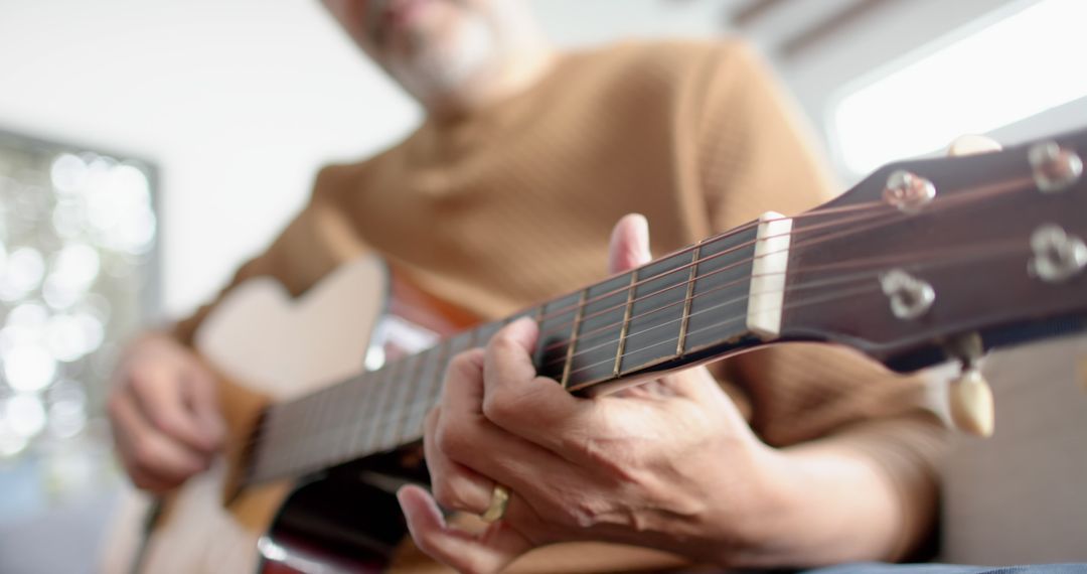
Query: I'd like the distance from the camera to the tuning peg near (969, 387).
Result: ~16.0 inches
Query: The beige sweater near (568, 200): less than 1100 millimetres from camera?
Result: Yes
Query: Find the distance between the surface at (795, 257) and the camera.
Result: ~17.8 inches
